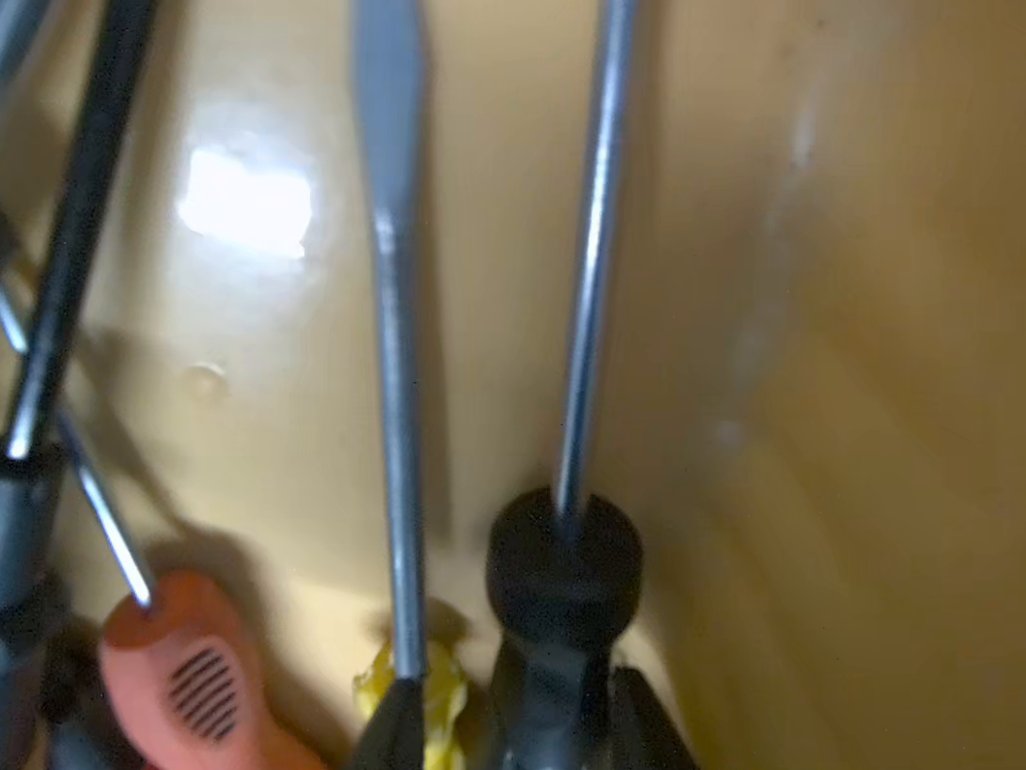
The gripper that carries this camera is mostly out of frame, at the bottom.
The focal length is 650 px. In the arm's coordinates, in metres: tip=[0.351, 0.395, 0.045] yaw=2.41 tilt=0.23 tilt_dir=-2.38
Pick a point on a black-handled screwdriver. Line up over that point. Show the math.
Black-handled screwdriver: at (558, 561)
Going straight down, the gripper lands at: (504, 736)
Error right in the picture: about 0.008 m
Error up in the picture: about 0.026 m
Picture right, in the arm's axes = (cos(yaw), sin(yaw)) = (cos(2.41), sin(2.41)) = (-0.744, 0.668)
Picture up, in the arm's axes = (-sin(yaw), cos(yaw)) = (-0.668, -0.744)
Move = error right * picture right + error up * picture up = 0.008 * (-0.744, 0.668) + 0.026 * (-0.668, -0.744) = (-0.023, -0.014) m
Target = tip + move = (0.351, 0.395) + (-0.023, -0.014) = (0.328, 0.381) m
Distance to move = sqrt((-0.023)^2 + (-0.014)^2) = 0.027 m
Lined up before the move (within 0.02 m)? 0.027 >= 0.02, so no
